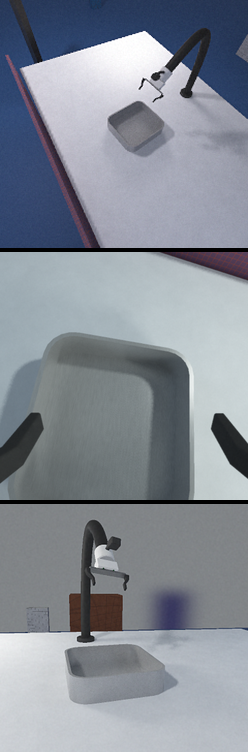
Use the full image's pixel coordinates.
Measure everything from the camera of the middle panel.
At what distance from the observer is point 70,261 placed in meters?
0.515

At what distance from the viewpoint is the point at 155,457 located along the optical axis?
14.85 inches

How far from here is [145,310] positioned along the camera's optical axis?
0.493m

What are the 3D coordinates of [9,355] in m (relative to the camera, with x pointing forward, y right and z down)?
(0.413, -0.224, -0.040)

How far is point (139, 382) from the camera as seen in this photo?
424 mm

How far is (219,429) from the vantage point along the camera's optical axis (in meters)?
0.106

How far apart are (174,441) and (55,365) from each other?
0.275 meters

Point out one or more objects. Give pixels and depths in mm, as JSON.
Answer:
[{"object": "bin", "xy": [109, 428], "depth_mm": 385}]

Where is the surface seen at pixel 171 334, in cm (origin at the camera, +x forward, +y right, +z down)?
(48.0, 11.3, -9.8)

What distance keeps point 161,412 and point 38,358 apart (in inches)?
10.55

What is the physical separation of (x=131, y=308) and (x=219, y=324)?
0.224 meters

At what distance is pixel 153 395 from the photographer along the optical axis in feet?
1.372

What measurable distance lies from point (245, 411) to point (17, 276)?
59.2cm

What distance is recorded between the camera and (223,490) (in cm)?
37.4

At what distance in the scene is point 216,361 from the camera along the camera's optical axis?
46.9cm
